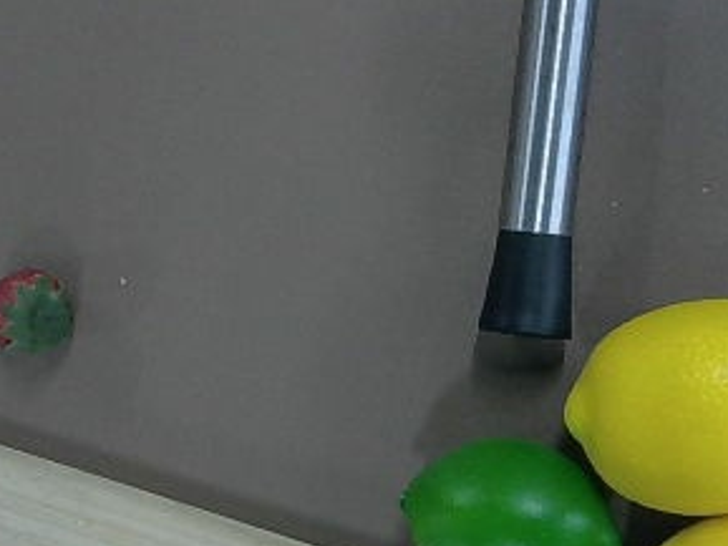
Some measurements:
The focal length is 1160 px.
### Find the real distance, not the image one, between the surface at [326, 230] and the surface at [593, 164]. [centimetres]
My estimate is 10.0 centimetres.

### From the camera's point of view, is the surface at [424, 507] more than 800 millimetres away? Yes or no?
no

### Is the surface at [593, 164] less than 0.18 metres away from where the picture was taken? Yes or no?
no

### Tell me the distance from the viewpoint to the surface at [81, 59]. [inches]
Approximately 18.1 inches.

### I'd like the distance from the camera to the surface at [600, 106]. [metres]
The depth is 0.408 metres.

